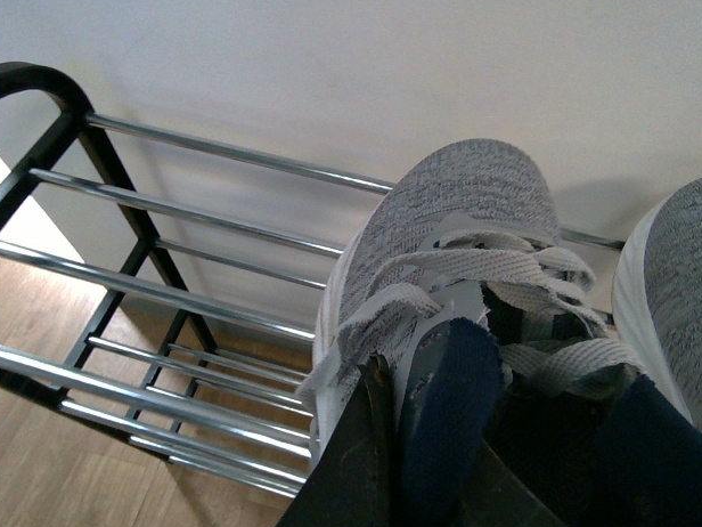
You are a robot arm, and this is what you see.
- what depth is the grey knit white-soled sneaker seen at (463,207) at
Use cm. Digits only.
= 14.3
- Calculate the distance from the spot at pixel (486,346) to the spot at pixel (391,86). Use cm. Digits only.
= 23.4
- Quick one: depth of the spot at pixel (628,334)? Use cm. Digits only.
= 19.5
